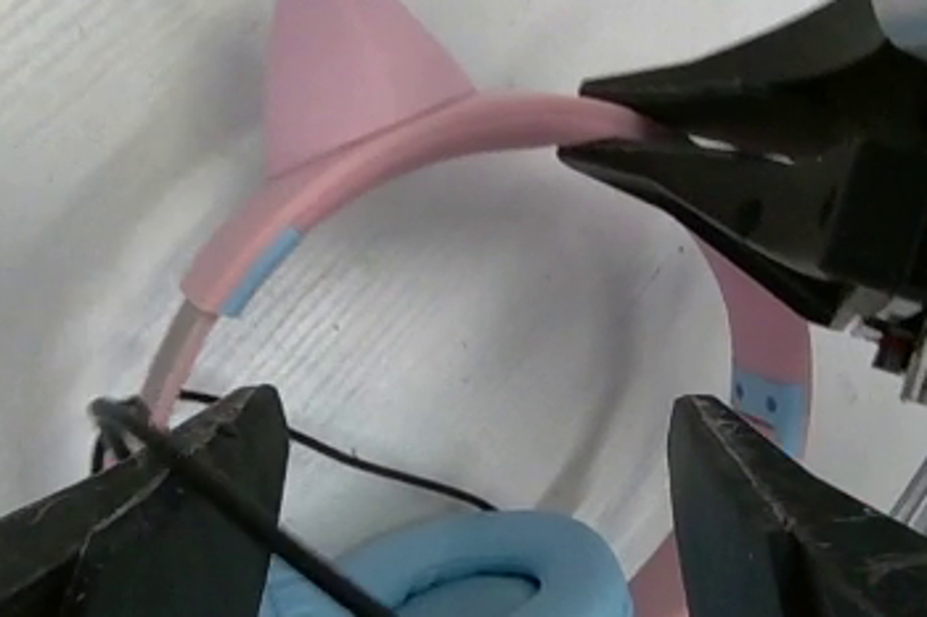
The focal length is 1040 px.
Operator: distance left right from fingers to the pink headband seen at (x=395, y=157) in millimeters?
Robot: 19 millimeters to the left
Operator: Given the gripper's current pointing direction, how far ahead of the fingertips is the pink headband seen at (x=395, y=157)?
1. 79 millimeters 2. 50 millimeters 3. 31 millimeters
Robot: 1. 79 millimeters
